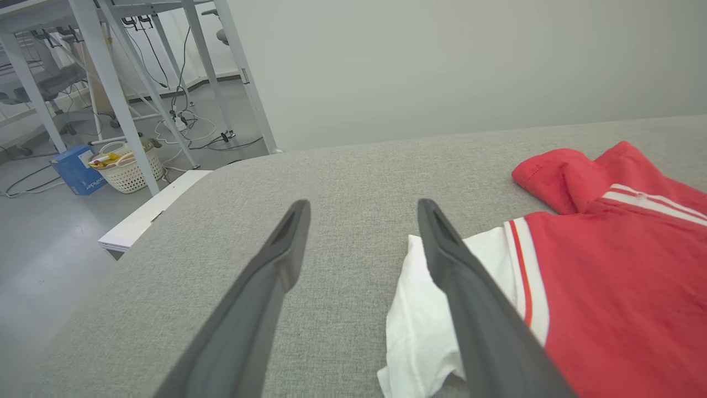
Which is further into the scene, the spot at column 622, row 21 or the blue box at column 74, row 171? blue box at column 74, row 171
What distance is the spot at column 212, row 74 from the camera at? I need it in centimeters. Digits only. 137.7
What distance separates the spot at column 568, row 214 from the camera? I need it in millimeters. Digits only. 225
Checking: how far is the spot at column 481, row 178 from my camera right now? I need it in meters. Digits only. 0.298
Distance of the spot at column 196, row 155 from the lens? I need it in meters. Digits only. 1.441
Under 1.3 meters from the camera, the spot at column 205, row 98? No.
